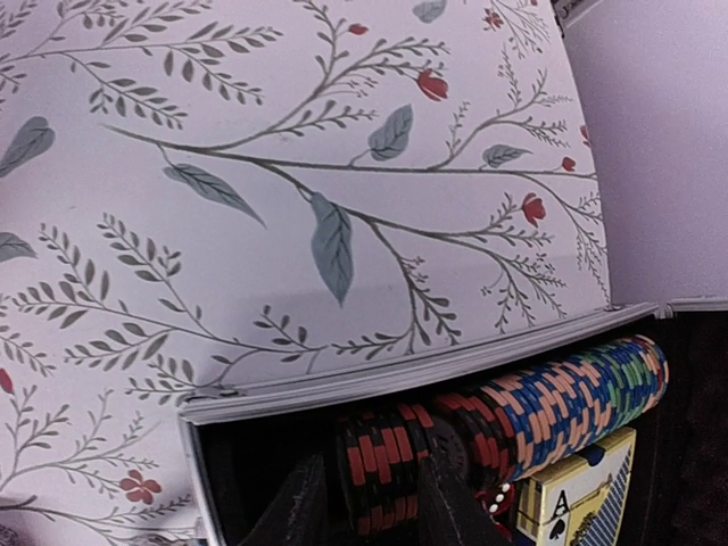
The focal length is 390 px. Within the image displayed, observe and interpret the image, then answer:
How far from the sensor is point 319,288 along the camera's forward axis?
135 millimetres

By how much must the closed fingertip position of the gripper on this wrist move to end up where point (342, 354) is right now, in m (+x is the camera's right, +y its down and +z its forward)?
(-0.009, -0.023, 0.042)

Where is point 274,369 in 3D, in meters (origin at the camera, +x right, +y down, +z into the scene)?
(-0.031, 0.034, 0.127)

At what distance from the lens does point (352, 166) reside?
143 mm

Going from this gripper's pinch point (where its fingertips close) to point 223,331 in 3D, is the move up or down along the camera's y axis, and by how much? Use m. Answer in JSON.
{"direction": "up", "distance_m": 0.032}

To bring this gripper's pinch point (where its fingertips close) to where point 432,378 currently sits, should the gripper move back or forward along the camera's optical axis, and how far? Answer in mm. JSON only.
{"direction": "forward", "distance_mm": 18}

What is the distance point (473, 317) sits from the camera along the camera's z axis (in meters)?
0.15

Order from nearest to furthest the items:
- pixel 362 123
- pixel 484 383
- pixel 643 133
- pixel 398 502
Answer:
pixel 398 502
pixel 484 383
pixel 362 123
pixel 643 133

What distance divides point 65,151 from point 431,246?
147 millimetres

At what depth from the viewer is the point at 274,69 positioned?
0.14 metres

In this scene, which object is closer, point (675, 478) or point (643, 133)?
point (675, 478)

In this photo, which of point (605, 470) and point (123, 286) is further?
point (605, 470)

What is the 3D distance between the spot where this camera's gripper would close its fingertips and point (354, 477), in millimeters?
5

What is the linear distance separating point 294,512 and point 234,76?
0.472ft

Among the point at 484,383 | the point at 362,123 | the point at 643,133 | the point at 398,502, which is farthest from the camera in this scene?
the point at 643,133

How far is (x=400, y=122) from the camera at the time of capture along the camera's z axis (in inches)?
5.98

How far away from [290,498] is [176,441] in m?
0.07

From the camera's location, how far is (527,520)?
0.430 feet

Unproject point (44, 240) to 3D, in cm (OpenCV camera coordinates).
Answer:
(-11.3, -1.1, 10.4)

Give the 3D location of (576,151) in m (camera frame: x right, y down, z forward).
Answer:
(0.116, -0.066, 0.186)

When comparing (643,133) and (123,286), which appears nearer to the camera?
(123,286)

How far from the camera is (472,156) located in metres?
0.16

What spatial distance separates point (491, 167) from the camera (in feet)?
0.54

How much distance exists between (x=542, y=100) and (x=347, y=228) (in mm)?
135

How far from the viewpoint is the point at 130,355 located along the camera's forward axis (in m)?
0.11

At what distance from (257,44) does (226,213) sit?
7.2cm

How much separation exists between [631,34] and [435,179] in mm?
220
